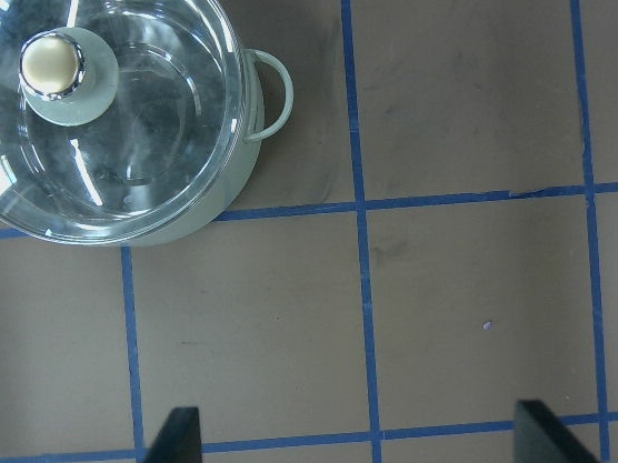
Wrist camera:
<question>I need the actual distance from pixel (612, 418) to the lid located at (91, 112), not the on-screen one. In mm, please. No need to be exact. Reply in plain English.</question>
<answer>The Euclidean distance from pixel (612, 418) to the lid located at (91, 112) measures 567 millimeters.</answer>
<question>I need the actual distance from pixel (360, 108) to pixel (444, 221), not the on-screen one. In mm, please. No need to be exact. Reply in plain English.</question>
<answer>The Euclidean distance from pixel (360, 108) to pixel (444, 221) measures 144 millimeters.</answer>
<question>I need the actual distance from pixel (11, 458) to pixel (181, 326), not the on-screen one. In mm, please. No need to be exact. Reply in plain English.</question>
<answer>The Euclidean distance from pixel (11, 458) to pixel (181, 326) measures 224 millimeters.</answer>
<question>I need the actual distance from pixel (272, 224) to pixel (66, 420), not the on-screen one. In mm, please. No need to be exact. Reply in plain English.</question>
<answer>The Euclidean distance from pixel (272, 224) to pixel (66, 420) measures 293 millimeters.</answer>
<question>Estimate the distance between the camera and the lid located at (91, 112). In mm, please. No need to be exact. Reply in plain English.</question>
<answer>The lid located at (91, 112) has a depth from the camera of 355 millimeters.</answer>
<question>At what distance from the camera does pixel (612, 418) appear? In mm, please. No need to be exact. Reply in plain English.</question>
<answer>Relative to the camera, pixel (612, 418) sits at a depth of 527 millimeters.</answer>
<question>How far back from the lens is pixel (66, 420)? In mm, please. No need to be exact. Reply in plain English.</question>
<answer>The camera depth at pixel (66, 420) is 536 millimeters.</answer>
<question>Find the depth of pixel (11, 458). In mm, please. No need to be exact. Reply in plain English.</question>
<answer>Looking through the camera, pixel (11, 458) is about 538 millimeters away.</answer>
